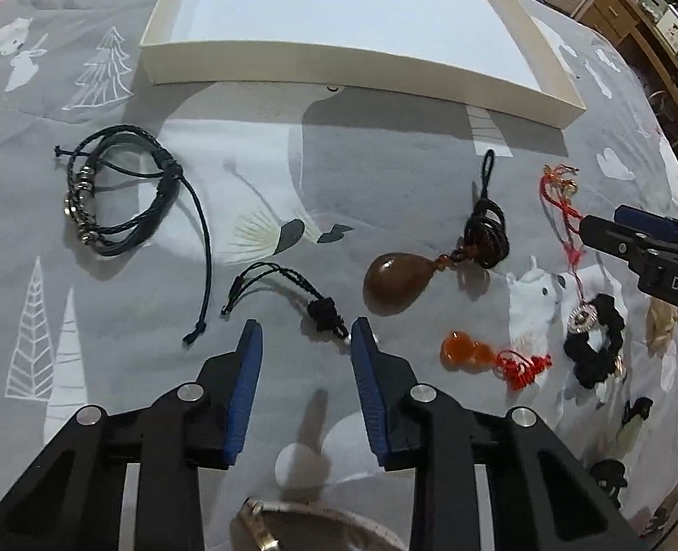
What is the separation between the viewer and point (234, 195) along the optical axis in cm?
16.0

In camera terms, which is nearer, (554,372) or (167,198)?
(167,198)

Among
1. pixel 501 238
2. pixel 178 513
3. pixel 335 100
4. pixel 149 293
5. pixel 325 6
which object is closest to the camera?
pixel 178 513

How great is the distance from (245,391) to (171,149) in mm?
139

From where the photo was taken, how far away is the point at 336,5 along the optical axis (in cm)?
21.0

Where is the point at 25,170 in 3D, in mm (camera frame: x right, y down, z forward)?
(-187, -59, 133)

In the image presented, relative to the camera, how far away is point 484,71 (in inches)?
8.99

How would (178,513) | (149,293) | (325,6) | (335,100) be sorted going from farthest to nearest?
1. (325,6)
2. (335,100)
3. (149,293)
4. (178,513)

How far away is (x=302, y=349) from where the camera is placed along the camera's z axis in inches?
6.02

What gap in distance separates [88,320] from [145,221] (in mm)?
57

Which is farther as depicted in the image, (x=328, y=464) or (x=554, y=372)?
(x=554, y=372)

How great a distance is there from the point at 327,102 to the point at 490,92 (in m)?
0.116

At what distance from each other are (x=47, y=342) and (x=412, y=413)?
0.549 feet

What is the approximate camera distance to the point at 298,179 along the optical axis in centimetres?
17.0

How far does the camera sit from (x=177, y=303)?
144mm

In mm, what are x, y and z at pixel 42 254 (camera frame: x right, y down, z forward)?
(-154, -7, 129)

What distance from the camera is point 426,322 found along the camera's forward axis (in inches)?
6.64

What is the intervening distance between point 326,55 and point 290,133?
0.164ft

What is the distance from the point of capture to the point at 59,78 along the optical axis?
14.7 centimetres

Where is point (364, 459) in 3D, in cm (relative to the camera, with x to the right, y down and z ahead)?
(1.4, 8.9, 14.8)

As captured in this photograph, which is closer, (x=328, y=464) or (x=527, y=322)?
(x=328, y=464)

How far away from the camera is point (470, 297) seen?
0.177m

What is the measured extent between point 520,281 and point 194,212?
188mm
